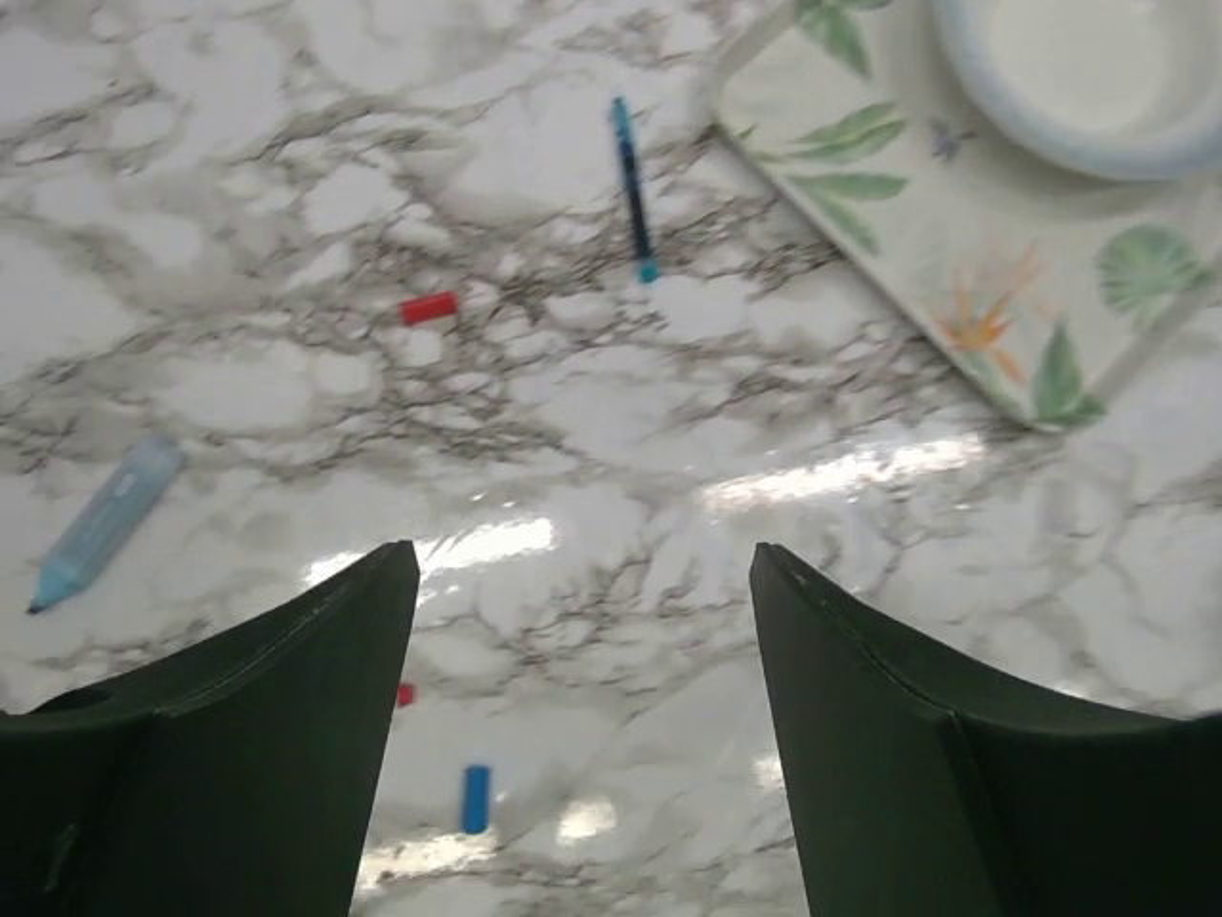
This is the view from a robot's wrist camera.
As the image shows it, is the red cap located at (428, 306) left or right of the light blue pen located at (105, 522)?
Right
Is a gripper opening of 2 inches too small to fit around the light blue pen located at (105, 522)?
No
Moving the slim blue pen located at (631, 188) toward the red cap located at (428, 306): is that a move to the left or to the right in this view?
Left
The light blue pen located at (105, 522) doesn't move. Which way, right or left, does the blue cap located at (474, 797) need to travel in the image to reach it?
Left
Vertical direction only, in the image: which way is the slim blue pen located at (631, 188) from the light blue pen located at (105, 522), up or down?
Up
